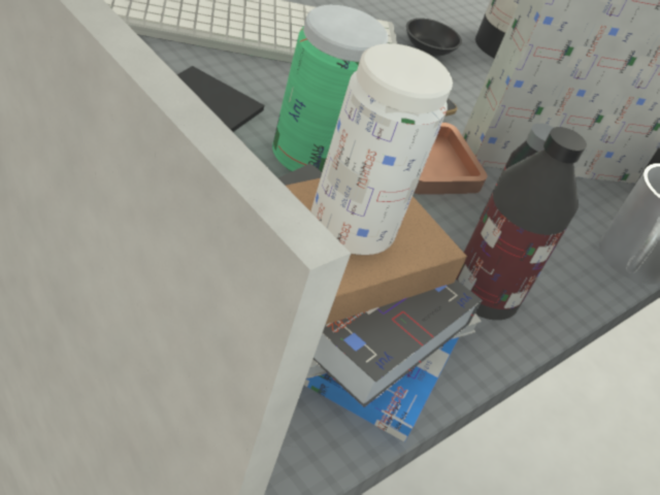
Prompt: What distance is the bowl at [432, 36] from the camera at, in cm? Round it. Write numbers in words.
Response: One hundred eight centimetres

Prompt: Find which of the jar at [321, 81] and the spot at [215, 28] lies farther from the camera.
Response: The spot at [215, 28]

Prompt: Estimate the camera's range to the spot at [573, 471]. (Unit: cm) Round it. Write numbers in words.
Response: One hundred seventy-one centimetres

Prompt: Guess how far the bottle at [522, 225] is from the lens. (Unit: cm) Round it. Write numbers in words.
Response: Sixty-five centimetres

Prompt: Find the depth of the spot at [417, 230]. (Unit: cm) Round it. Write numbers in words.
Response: Sixty-three centimetres

